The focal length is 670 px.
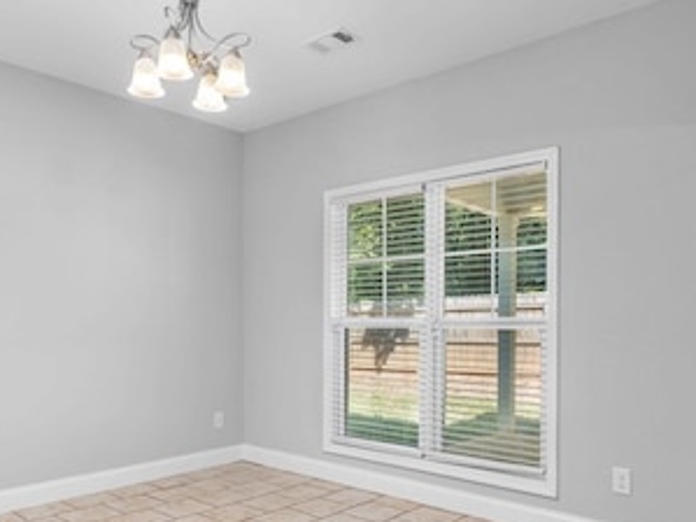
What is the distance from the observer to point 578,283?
3519 mm

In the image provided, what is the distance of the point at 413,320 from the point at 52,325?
228cm

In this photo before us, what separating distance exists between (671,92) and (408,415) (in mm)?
2362

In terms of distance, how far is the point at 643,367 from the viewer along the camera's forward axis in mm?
3278

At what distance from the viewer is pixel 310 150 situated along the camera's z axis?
490 cm

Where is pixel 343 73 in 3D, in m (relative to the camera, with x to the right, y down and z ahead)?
(-0.04, -1.14, 4.19)

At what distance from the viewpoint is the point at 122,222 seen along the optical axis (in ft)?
14.7

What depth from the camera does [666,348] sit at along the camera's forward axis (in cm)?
322

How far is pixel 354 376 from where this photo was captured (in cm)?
462

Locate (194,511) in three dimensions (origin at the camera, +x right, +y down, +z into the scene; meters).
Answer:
(-0.91, 1.48, 3.81)

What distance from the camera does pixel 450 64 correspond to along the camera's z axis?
4070 millimetres

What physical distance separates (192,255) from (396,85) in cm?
191

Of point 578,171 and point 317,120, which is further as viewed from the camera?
point 317,120

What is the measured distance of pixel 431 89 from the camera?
13.9 feet

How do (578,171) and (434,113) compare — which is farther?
(434,113)

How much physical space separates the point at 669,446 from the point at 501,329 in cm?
106

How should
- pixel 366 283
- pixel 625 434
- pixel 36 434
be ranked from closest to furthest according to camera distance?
1. pixel 625 434
2. pixel 36 434
3. pixel 366 283

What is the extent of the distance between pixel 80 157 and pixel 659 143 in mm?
3367

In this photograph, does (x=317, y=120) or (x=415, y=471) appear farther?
(x=317, y=120)

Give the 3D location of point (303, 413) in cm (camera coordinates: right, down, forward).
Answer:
(-33, 112, 480)

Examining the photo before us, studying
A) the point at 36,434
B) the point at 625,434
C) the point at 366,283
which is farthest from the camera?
the point at 366,283

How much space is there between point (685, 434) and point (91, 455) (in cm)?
343

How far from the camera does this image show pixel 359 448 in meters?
4.45
